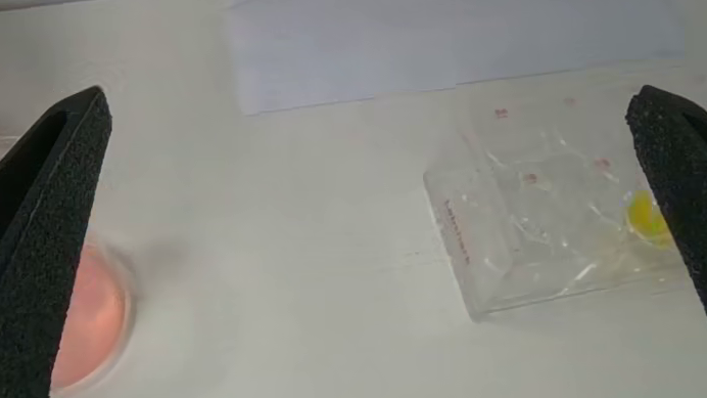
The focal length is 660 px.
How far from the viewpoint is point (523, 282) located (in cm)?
35.9

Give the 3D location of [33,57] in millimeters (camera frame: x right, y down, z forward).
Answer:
(-204, -89, 402)

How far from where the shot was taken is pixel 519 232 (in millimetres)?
369

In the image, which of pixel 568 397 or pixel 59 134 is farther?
pixel 568 397

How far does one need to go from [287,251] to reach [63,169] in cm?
26.6

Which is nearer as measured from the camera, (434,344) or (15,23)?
(434,344)

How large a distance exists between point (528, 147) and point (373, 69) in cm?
10.7

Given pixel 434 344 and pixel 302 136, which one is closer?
pixel 434 344

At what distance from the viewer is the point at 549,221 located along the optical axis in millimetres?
371

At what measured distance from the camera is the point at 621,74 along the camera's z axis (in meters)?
0.434

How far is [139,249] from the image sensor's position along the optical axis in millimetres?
353

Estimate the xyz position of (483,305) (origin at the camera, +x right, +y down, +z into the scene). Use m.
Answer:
(0.067, 0.054, 0.352)

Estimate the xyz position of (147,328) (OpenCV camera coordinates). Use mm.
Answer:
(-104, 64, 334)

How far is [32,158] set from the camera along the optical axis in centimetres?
9.5

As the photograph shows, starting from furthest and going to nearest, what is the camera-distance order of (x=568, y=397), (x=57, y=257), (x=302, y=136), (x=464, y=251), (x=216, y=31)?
(x=216, y=31) > (x=302, y=136) > (x=464, y=251) > (x=568, y=397) > (x=57, y=257)

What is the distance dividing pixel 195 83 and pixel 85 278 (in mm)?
137

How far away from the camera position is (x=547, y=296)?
359 mm

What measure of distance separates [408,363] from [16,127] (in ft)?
0.856

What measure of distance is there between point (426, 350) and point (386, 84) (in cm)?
16.4

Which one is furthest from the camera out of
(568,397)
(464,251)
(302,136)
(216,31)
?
(216,31)

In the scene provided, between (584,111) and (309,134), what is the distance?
17.2cm

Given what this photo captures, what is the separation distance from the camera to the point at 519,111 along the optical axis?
413 mm

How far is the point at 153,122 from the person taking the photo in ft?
1.276
